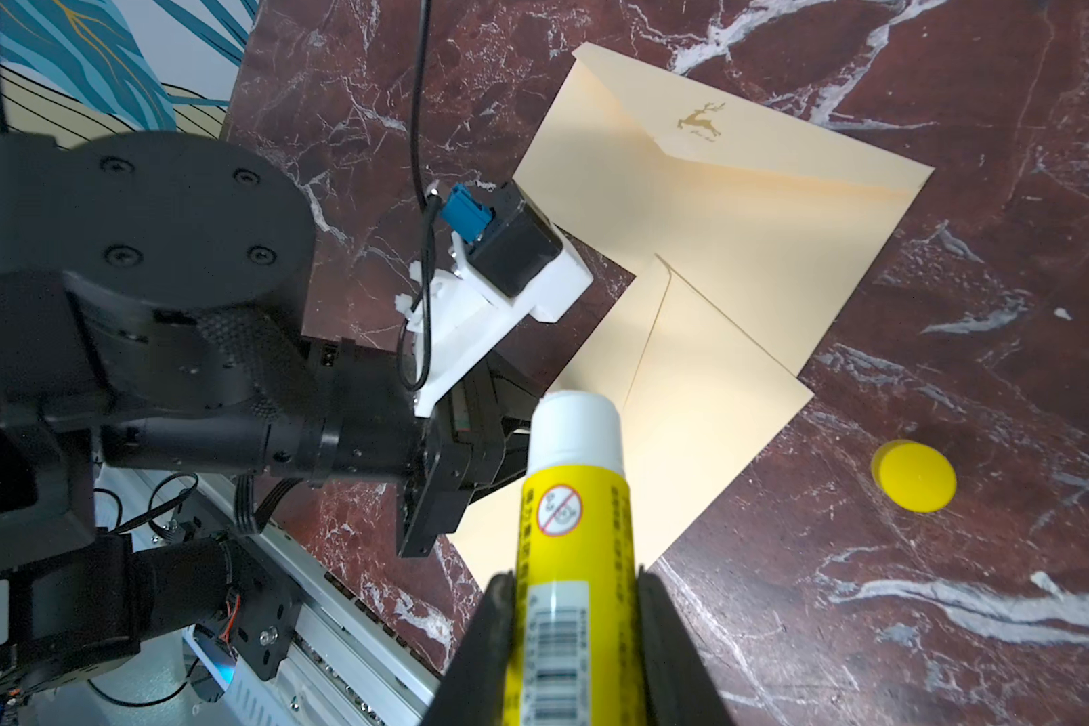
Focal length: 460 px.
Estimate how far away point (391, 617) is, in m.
0.33
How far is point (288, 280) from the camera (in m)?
0.12
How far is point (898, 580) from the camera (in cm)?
20.2
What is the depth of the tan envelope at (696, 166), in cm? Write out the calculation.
Physical size ≈ 22.0 cm
Edge pixels: (564, 83), (864, 272)
Size in pixels = √((864 − 564)² + (272 − 83)²) = 355 px
Distance from the camera = focal length × physical size ÷ size in pixels = 460 × 22.0 ÷ 355 = 28.5 cm
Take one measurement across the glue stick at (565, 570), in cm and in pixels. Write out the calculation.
Physical size ≈ 2.2 cm
Edge pixels: (517, 570), (634, 570)
Size in pixels = 634 − 517 = 117 px
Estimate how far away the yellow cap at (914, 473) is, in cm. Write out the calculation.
Physical size ≈ 2.5 cm
Edge pixels: (899, 504), (928, 446)
Size in pixels = √((928 − 899)² + (504 − 446)²) = 65 px
Distance from the camera = focal length × physical size ÷ size in pixels = 460 × 2.5 ÷ 65 = 17.7 cm
